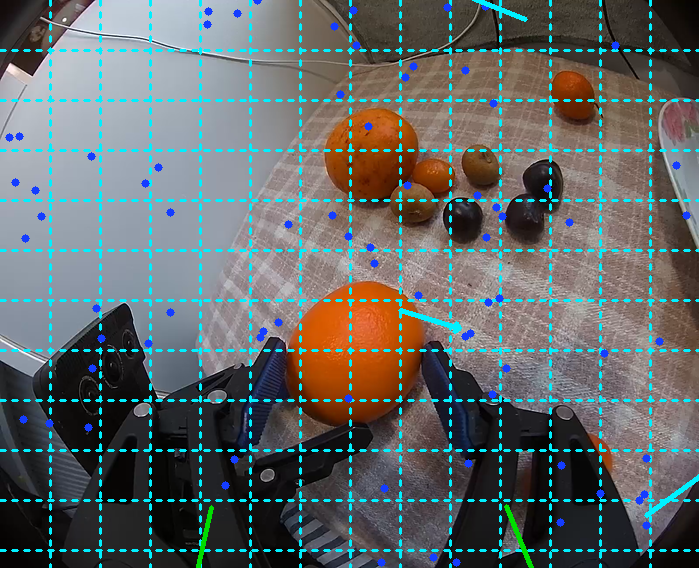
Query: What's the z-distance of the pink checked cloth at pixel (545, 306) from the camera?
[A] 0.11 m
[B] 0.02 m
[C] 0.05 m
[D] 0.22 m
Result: A
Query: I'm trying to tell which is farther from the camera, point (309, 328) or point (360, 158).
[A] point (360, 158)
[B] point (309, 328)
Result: A
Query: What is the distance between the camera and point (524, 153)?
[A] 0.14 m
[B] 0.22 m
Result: A
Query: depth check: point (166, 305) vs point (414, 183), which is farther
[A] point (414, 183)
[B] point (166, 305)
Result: B
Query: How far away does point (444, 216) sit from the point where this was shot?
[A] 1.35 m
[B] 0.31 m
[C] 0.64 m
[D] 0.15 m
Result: D
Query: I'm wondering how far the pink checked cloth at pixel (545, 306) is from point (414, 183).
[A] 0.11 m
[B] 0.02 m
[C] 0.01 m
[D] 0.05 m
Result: A
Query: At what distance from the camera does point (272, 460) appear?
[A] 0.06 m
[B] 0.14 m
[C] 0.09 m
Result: C
